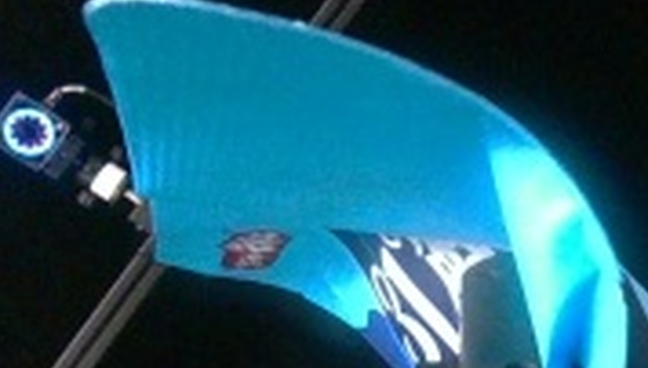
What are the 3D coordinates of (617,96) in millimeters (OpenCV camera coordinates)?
(459, -140, 1211)

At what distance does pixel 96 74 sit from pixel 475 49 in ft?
1.696

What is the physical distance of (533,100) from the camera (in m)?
1.194

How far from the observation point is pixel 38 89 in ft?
3.537

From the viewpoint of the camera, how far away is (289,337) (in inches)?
42.68

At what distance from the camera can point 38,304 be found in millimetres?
1079

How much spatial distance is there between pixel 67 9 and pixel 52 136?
0.163 metres

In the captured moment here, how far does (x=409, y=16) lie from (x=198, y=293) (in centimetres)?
48.6

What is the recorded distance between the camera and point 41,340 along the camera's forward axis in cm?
107.9

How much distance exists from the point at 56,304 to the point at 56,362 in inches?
3.03

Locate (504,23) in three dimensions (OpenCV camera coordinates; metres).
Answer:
(0.269, -0.237, 1.180)

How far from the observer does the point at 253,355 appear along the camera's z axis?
108.0 cm

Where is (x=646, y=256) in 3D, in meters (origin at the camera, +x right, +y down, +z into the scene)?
(0.527, 0.115, 1.233)

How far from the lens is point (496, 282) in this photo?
0.111 metres

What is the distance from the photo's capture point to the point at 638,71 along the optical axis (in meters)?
1.213

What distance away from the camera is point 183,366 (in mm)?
1068
